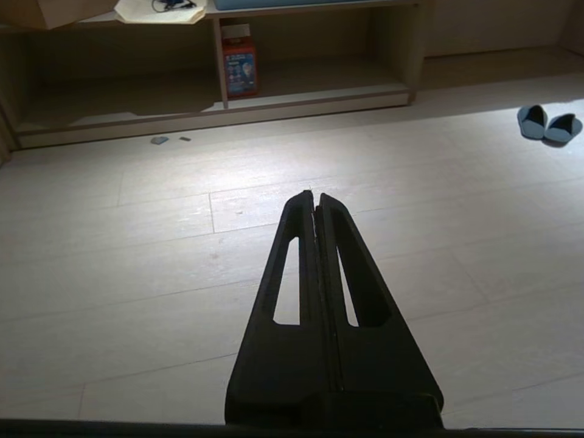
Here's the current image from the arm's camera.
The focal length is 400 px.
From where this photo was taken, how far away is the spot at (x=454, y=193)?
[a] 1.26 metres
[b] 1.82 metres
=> a
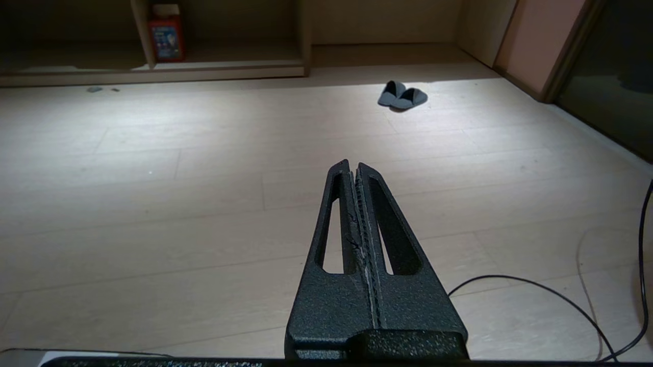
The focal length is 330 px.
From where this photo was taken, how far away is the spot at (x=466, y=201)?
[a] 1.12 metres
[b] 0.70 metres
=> a
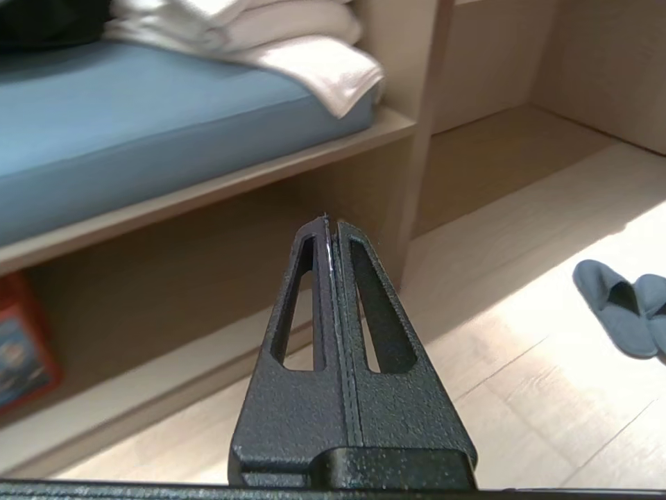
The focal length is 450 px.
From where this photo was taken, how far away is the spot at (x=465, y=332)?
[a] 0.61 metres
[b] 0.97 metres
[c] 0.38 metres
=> b
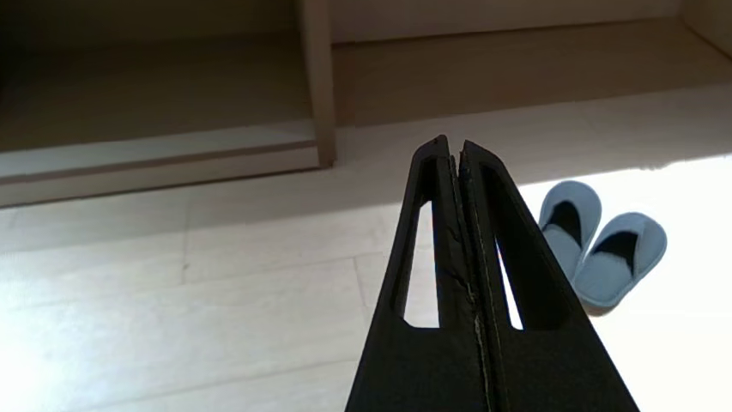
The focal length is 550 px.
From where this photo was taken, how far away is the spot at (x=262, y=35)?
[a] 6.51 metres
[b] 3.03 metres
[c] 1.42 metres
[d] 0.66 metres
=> c
